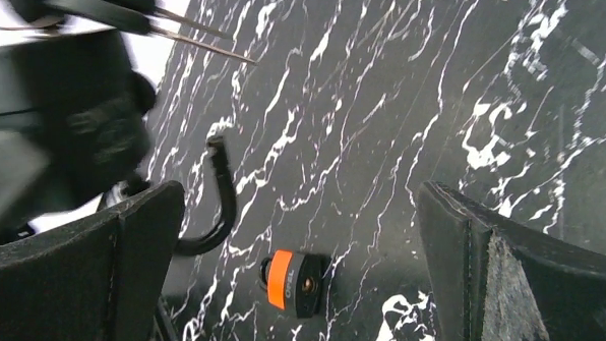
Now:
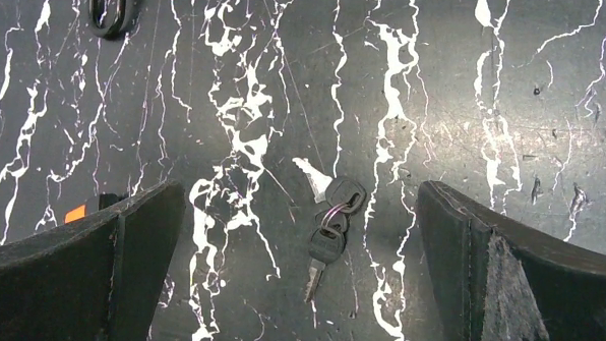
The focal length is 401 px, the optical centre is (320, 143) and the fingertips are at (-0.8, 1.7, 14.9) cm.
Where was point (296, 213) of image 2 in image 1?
out of view
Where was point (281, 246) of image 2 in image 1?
out of view
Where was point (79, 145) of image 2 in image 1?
[308, 186]
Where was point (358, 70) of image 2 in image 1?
out of view
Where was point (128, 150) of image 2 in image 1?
[345, 217]
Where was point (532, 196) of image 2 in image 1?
out of view
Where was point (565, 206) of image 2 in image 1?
out of view
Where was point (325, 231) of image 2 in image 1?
out of view
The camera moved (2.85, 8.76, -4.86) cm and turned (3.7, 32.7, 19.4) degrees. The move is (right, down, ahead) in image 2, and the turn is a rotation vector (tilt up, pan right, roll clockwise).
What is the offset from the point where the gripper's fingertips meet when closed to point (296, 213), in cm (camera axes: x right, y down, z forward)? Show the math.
Match in image 1: out of view, so can't triangulate
Depth ≈ 26.6 cm
Right of the camera = (x - centre x) * depth / focal length = (296 - 320) * 26.6 / 401 = -1.6 cm
Down from the camera = (y - centre y) * depth / focal length = (213 - 143) * 26.6 / 401 = 4.6 cm
From the fingertips = (right, down, depth) - fingertips = (-1.6, 4.6, 26.6) - (-0.8, 1.7, 14.9) = (-0.8, 2.9, 11.7) cm
Would closing now pinch that exact spot? no
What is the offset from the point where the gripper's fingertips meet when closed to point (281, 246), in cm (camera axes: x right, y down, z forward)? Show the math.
Match in image 1: out of view, so can't triangulate
Depth ≈ 26.7 cm
Right of the camera = (x - centre x) * depth / focal length = (281 - 320) * 26.7 / 401 = -2.6 cm
Down from the camera = (y - centre y) * depth / focal length = (246 - 143) * 26.7 / 401 = 6.9 cm
From the fingertips = (right, down, depth) - fingertips = (-2.6, 6.9, 26.7) - (-0.8, 1.7, 14.9) = (-1.8, 5.2, 11.8) cm
Would closing now pinch that exact spot? no
